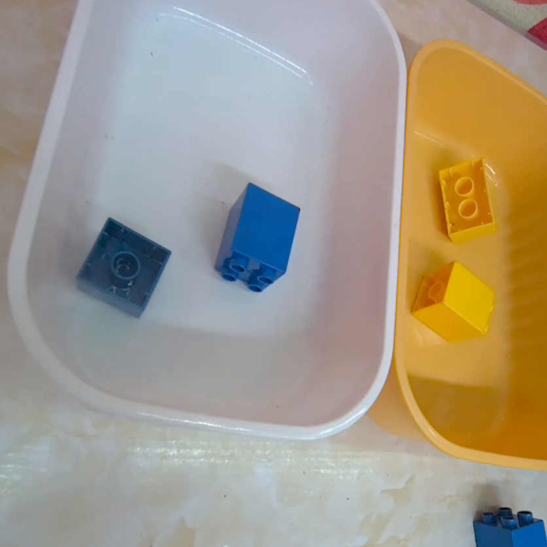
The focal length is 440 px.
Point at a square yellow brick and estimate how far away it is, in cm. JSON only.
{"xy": [455, 299], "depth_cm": 28.4}
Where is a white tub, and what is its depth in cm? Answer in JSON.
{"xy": [233, 70], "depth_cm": 27.6}
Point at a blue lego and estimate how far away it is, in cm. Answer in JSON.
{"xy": [259, 234], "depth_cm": 23.1}
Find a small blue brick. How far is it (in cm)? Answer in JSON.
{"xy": [512, 541], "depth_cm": 27.7}
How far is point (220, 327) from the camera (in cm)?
24.7
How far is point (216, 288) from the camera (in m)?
0.250
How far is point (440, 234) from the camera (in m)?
0.334
